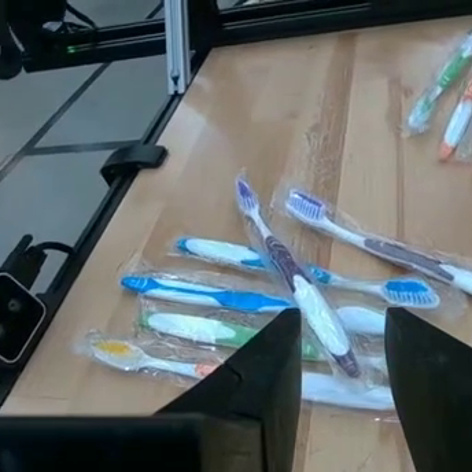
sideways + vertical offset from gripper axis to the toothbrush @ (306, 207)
Left by 0.5 cm, down by 2.6 cm.
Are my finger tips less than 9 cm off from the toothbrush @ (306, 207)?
No.
